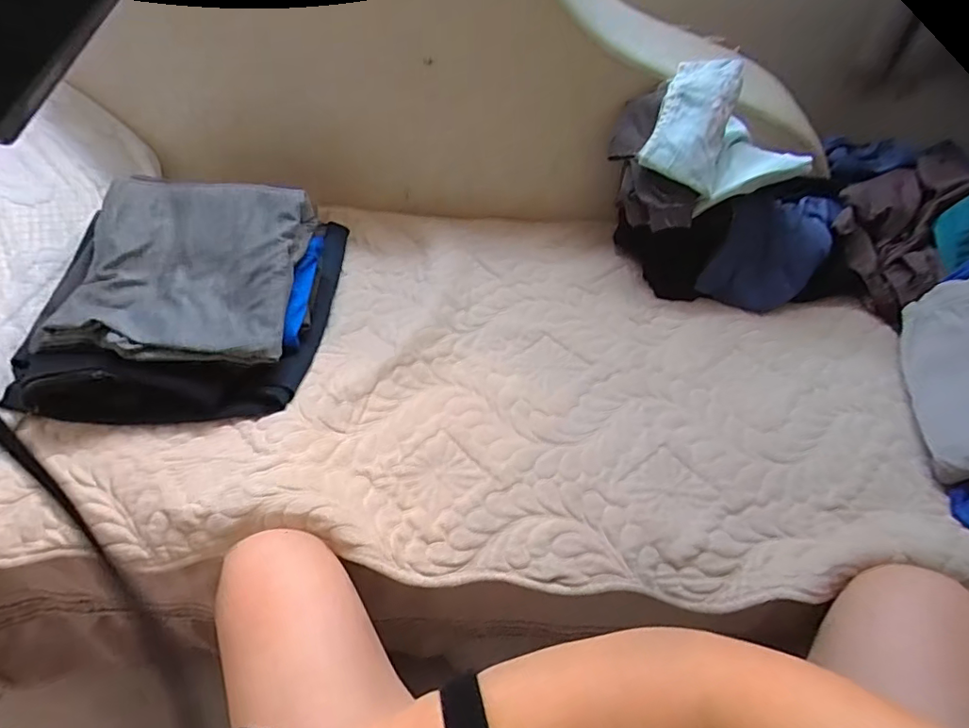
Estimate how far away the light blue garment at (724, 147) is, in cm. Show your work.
Edges: (679, 63), (766, 186)
Real size ≈ 20.1 cm
Size in pixels = √((766 − 679)² + (186 − 63)²) = 151 px
Focal length ≈ 530 px
Depth = focal length × real size ÷ size in pixels = 530 × 20.1 ÷ 151 = 70.5 cm
